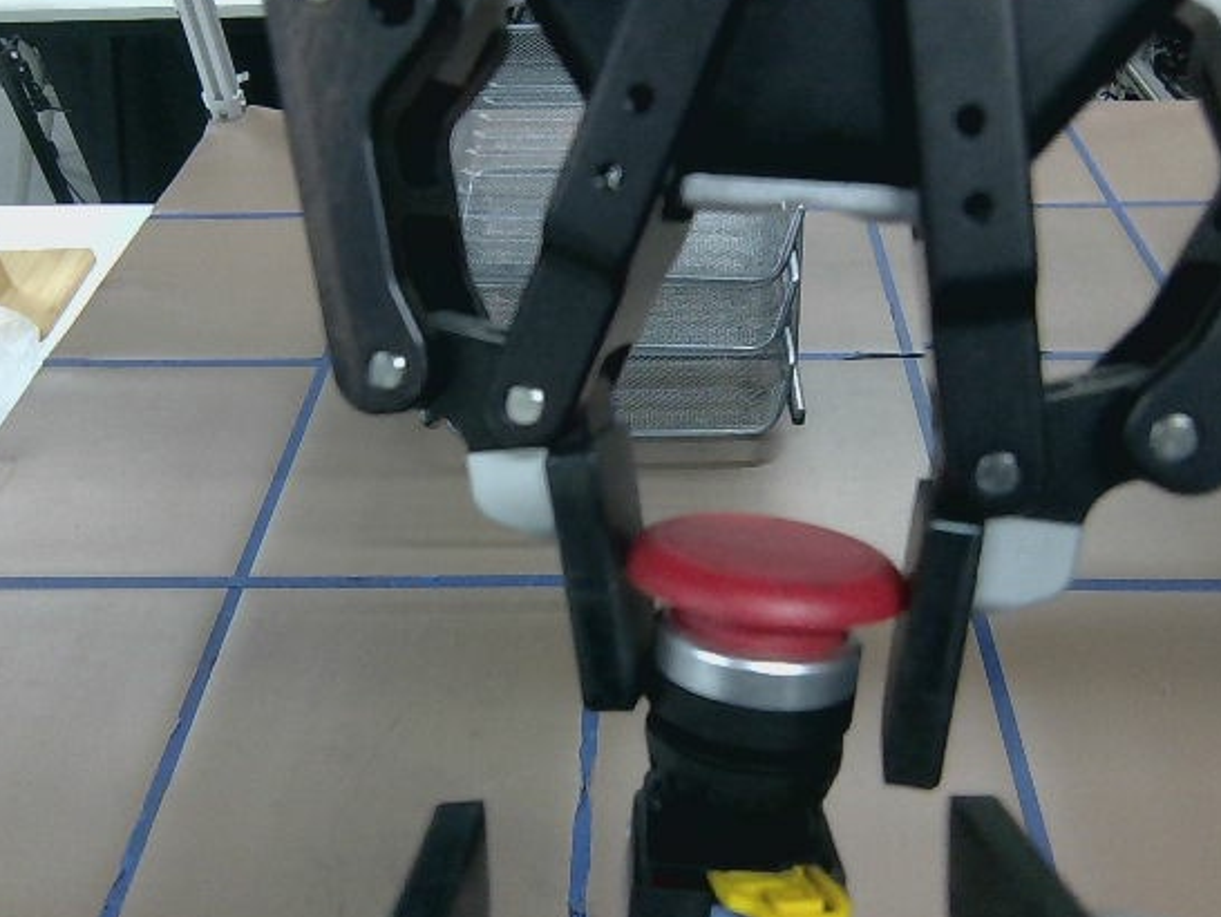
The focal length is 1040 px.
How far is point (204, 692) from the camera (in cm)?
62.4
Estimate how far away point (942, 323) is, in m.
0.123
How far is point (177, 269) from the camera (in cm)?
96.5
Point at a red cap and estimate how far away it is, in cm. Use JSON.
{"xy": [772, 589], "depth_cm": 13.9}
